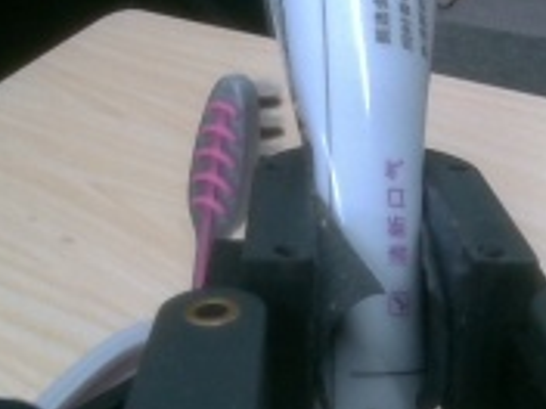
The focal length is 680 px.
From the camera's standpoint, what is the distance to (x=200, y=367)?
2.48 inches

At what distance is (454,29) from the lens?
153.9 cm

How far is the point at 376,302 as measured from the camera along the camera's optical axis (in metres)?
0.086

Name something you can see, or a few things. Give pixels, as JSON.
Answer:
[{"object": "toothbrush", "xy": [215, 165]}]

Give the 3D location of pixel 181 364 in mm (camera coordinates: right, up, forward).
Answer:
(-8, -15, 63)

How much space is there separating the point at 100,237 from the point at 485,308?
297mm

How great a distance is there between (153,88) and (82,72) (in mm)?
66

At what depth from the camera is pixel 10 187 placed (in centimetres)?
39.6

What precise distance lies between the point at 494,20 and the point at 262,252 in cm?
159.8

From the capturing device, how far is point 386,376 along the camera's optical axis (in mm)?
84

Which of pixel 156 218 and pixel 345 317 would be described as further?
pixel 156 218

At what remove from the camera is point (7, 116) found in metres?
0.454

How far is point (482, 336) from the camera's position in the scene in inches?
3.01

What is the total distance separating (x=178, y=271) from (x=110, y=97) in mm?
174

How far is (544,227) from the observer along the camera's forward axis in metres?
0.298

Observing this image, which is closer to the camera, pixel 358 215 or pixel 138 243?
pixel 358 215

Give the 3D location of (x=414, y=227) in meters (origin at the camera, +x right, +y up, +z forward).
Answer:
(0.019, -0.003, 0.089)

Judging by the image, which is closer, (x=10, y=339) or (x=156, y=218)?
(x=10, y=339)
